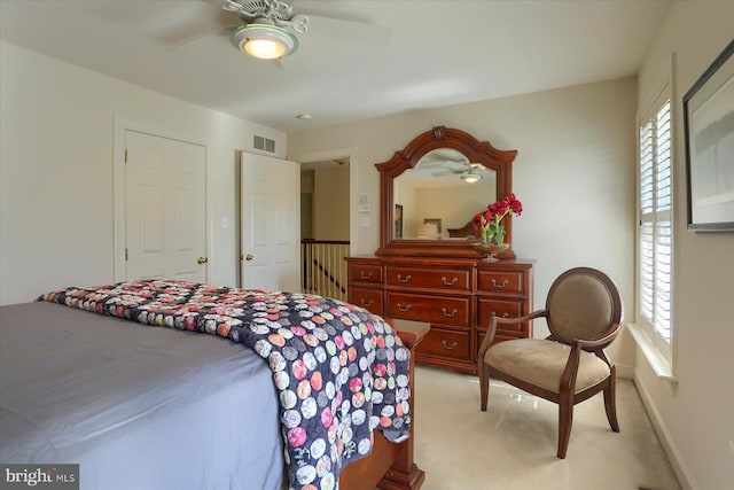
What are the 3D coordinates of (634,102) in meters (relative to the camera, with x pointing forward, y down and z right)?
(2.93, -1.13, 2.13)

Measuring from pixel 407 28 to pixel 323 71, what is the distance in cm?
83

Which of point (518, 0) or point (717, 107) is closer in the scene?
point (717, 107)

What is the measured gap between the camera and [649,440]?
2.10 meters

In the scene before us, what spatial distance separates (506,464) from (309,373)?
4.77ft

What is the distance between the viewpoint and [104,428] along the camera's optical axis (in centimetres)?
68

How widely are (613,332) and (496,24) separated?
194cm

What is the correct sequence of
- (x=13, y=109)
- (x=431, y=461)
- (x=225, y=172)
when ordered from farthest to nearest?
(x=225, y=172), (x=13, y=109), (x=431, y=461)

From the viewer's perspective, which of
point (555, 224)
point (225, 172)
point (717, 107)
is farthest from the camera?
point (225, 172)

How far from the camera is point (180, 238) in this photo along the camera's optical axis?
350 cm

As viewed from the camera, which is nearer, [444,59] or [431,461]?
[431,461]

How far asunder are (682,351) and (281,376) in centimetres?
193

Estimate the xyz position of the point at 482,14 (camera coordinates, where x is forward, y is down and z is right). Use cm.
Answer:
(211, -132, 66)

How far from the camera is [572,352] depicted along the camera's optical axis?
1969mm

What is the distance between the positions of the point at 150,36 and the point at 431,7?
177cm

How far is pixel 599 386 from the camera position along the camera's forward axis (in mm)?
2096

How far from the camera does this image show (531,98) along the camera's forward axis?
3.27 m

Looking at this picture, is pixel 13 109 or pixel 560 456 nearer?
pixel 560 456

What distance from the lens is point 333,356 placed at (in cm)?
116

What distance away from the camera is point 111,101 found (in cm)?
297

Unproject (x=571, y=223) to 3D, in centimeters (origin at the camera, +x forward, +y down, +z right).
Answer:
(316, -19, 175)

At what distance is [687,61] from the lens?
5.75ft

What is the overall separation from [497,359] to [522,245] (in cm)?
138
